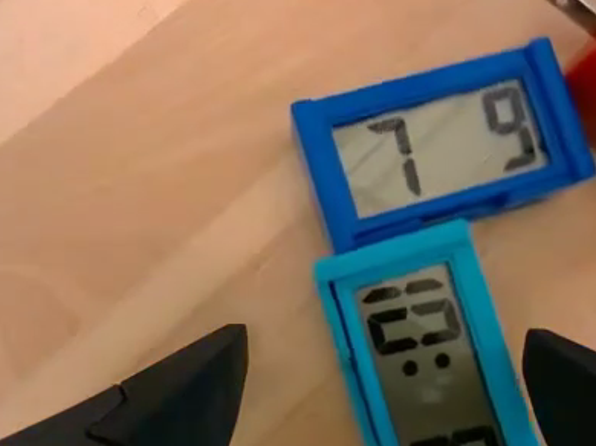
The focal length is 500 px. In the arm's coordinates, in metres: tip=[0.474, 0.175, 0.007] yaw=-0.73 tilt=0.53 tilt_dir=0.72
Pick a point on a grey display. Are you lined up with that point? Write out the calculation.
Grey display: at (440, 408)
Where the gripper would land: (383, 348)
Error right in the picture ≈ 0.011 m
Error up in the picture ≈ -0.013 m
Picture right, in the arm's axes = (cos(yaw), sin(yaw)) = (cos(-0.73), sin(-0.73)) = (0.745, -0.667)
Picture up, in the arm's axes = (-sin(yaw), cos(yaw)) = (0.667, 0.745)
Move = error right * picture right + error up * picture up = 0.011 * (0.745, -0.667) + (-0.013) * (0.667, 0.745) = (0.000, -0.017) m
New position = tip + move = (0.474, 0.175) + (0.000, -0.017) = (0.474, 0.158) m
Distance to move = sqrt(0.000^2 + (-0.017)^2) = 0.017 m
Lined up (within 0.02 m)? 0.017 < 0.02, so yes
